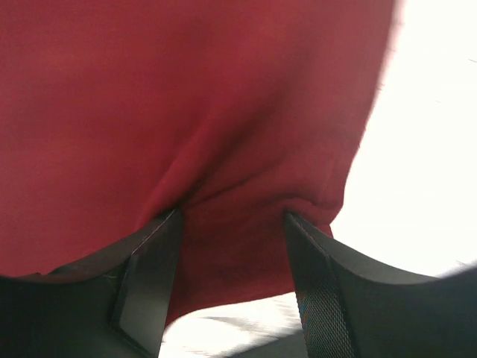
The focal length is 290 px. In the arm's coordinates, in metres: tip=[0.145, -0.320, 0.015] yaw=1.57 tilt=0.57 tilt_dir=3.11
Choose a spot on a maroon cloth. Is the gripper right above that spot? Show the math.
Maroon cloth: pixel (222, 111)
Where the gripper would land: (229, 217)
Gap right in the picture ≈ -0.003 m
Gap up in the picture ≈ 0.054 m
Picture right, in the arm's axes = (cos(yaw), sin(yaw)) = (cos(1.57), sin(1.57)) = (0.001, 1.000)
Picture up, in the arm's axes = (-sin(yaw), cos(yaw)) = (-1.000, 0.001)
Move = gap right · picture right + gap up · picture up = -0.003 · (0.001, 1.000) + 0.054 · (-1.000, 0.001) = (-0.054, -0.003) m
Goal = tip + move = (0.145, -0.320) + (-0.054, -0.003) = (0.091, -0.323) m
Length of the move = √((-0.054)² + (-0.003)²) = 0.054 m
Lined up (within 0.02 m)? 0.054 ≥ 0.02, so no
